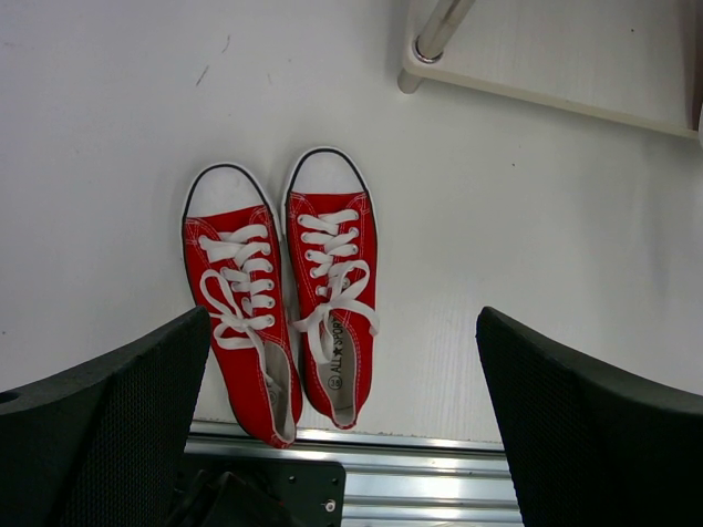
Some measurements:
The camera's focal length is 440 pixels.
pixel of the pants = Can't see any pants.
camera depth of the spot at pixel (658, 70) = 17.2 in.
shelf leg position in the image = (438, 31)
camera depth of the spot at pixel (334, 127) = 17.4 in.
